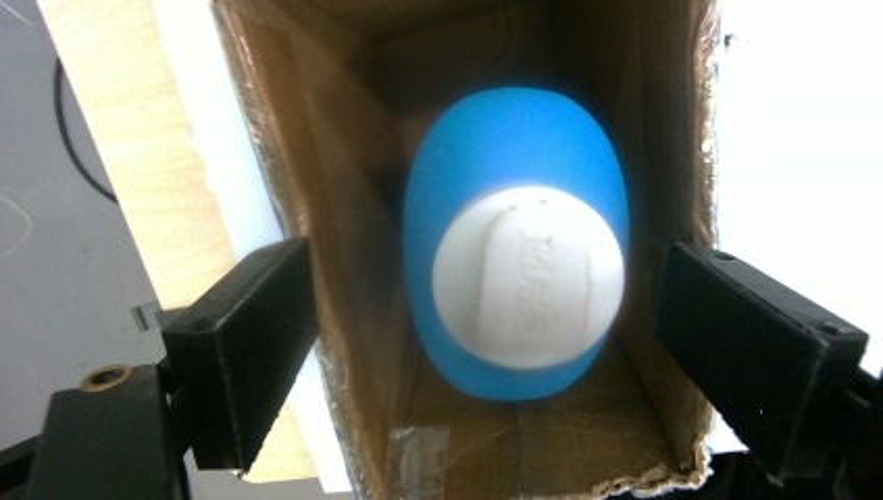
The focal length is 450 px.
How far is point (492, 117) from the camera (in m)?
0.101
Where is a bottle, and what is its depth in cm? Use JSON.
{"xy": [517, 221], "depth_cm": 6.9}
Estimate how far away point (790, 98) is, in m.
0.236
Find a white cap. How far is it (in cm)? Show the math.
Position in the image: (527, 278)
Edge pixels: (434, 278), (623, 278)
Apparent span = 623 - 434 = 189 px
Actual span ≈ 3.2 cm
Depth = focal length * actual span / apparent span = 450 * 3.2 / 189 = 7.6 cm
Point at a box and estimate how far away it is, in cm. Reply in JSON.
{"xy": [355, 67], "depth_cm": 18.2}
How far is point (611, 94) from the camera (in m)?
0.145
